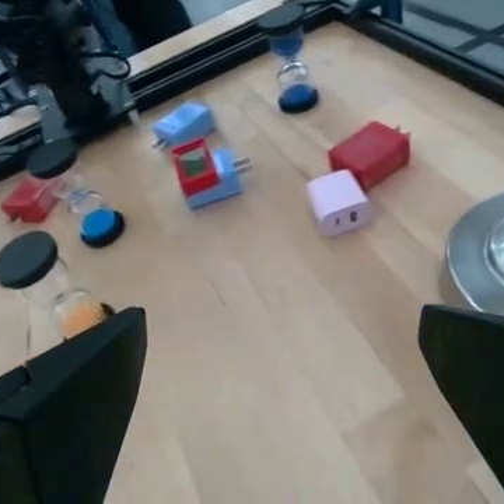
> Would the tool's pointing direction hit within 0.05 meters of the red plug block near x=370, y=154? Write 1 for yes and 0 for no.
0
